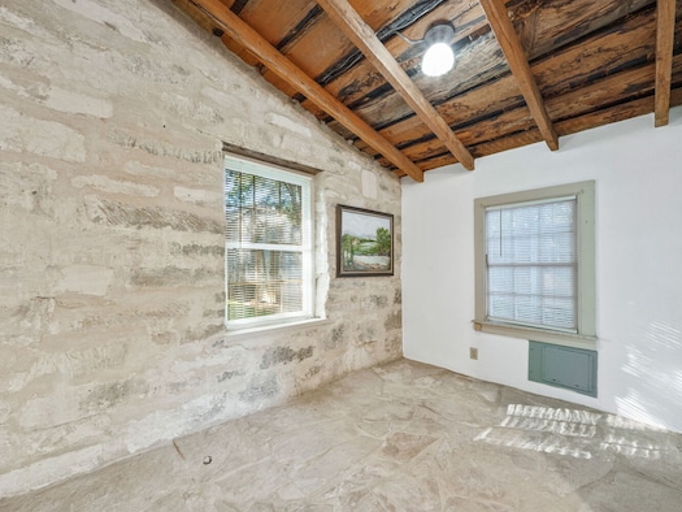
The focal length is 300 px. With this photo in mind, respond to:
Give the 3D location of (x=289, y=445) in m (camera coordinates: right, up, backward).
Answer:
(-0.33, -1.18, -1.84)

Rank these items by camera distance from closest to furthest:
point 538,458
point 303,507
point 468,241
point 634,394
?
point 303,507 < point 538,458 < point 634,394 < point 468,241

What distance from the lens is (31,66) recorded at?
1452mm

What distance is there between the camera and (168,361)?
1.81m

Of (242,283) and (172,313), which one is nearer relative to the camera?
(172,313)

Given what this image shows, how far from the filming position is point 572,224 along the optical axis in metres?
2.58

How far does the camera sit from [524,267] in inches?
110

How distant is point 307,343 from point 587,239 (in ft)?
7.80

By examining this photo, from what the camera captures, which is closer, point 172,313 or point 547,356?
point 172,313

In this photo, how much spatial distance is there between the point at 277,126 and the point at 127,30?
106cm

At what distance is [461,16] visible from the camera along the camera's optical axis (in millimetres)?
1814

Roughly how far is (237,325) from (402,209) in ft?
7.62

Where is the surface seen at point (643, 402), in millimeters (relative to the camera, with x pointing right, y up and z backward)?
(2099, -1025, -2208)

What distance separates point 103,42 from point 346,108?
169 centimetres

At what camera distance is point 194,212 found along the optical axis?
196 cm

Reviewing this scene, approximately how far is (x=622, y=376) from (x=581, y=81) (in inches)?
82.6

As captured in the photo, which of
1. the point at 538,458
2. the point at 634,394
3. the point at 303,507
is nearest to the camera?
the point at 303,507

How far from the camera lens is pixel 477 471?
165 cm

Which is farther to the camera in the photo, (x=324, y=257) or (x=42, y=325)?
(x=324, y=257)

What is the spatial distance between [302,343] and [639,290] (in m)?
2.51

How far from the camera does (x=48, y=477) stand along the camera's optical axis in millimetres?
1417

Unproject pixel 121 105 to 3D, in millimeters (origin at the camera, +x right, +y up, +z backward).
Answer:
(-1289, 874, -1714)

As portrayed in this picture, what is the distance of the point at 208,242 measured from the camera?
2016mm
